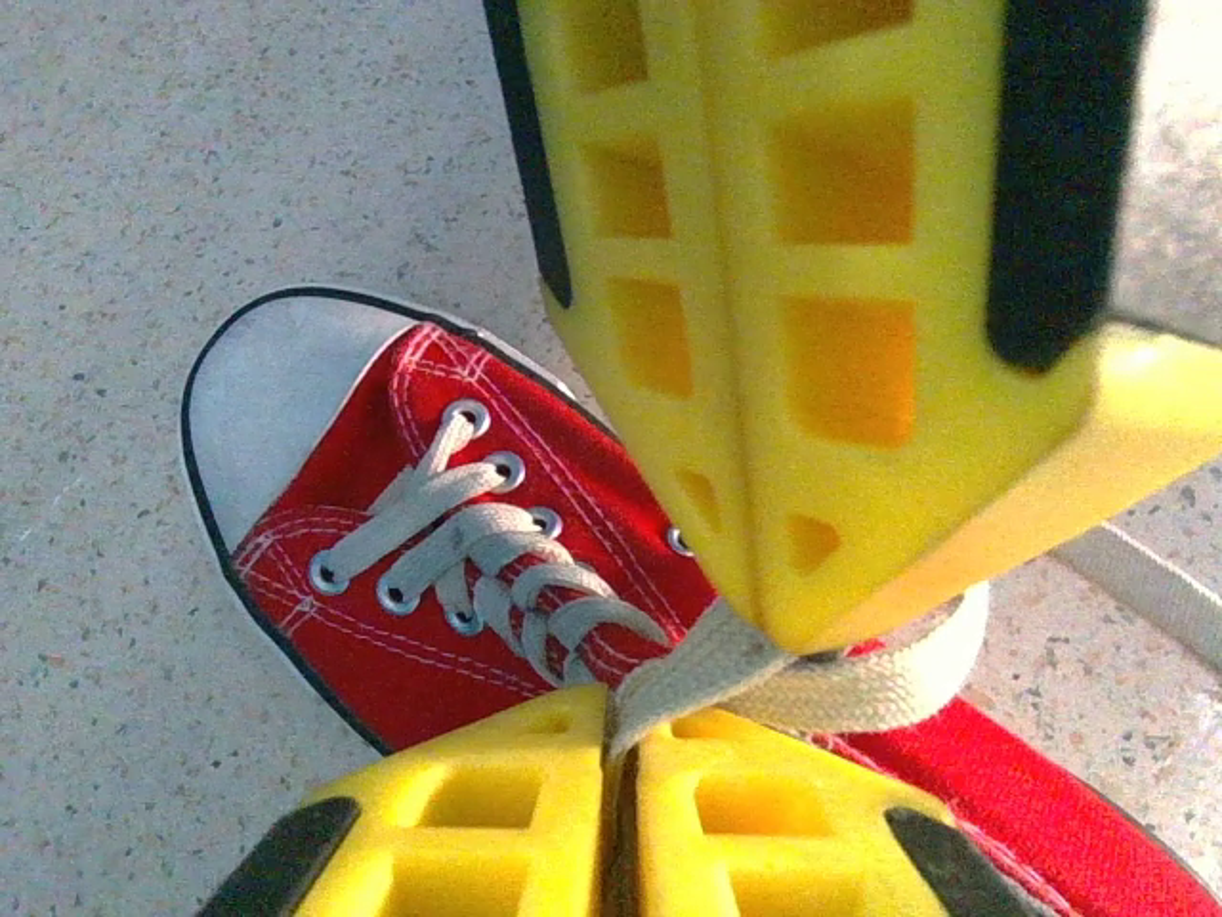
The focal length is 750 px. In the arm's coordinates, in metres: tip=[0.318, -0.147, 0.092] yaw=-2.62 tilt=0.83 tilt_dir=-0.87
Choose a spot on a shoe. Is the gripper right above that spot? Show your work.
Shoe: at (405, 488)
Where the gripper would land: (692, 728)
Error right in the picture ≈ -0.054 m
Error up in the picture ≈ 0.047 m
Picture right, in the arm's axes = (cos(yaw), sin(yaw)) = (cos(-2.62), sin(-2.62)) = (-0.867, -0.498)
Picture up, in the arm's axes = (-sin(yaw), cos(yaw)) = (0.498, -0.867)
Move = error right * picture right + error up * picture up = -0.054 * (-0.867, -0.498) + 0.047 * (0.498, -0.867) = (0.070, -0.014) m
New position = tip + move = (0.318, -0.147) + (0.070, -0.014) = (0.388, -0.161) m
Length of the move = sqrt(0.070^2 + (-0.014)^2) = 0.071 m
Lined up (within 0.02 m)? 0.071 >= 0.02, so no
